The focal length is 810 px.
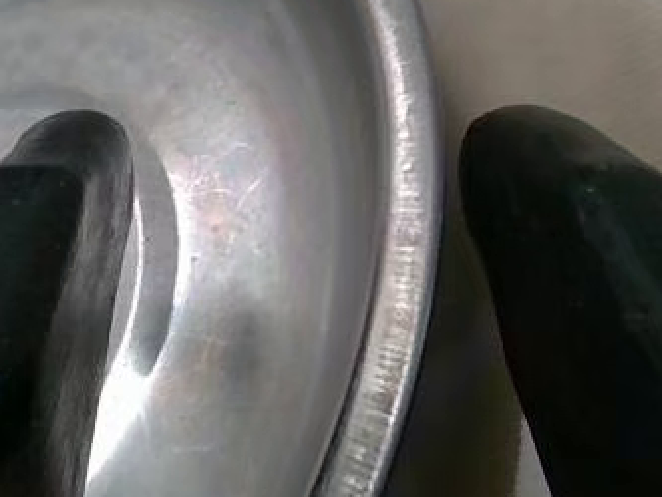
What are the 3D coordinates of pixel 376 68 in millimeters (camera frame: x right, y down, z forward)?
(6, -22, 99)

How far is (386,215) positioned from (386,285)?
11mm

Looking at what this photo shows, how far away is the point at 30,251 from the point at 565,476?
0.180 ft

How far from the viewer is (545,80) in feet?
0.409

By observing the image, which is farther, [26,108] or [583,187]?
[26,108]

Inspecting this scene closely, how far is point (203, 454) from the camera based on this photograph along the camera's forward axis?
0.119 metres

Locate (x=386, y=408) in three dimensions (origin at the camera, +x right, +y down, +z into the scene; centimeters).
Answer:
(0.5, 1.4, 7.6)

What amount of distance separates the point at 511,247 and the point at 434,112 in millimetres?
17

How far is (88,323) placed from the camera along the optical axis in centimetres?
7.4

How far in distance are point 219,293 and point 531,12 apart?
0.221ft

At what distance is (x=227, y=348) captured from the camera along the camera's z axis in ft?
0.406

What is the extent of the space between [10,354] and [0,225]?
1.4 cm

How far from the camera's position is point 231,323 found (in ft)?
0.417

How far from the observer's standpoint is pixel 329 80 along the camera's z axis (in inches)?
5.09

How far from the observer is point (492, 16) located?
13.2 cm

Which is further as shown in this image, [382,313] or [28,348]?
[382,313]

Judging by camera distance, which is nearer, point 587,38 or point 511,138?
point 511,138

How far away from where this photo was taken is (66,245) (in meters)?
0.067

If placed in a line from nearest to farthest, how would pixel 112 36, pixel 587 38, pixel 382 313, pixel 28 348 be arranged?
pixel 28 348, pixel 382 313, pixel 587 38, pixel 112 36

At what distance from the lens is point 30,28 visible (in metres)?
0.173

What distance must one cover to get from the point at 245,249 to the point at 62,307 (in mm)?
68

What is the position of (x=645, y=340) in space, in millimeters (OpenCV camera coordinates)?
(24, 7, 65)

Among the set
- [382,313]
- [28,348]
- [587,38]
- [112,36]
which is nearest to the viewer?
[28,348]
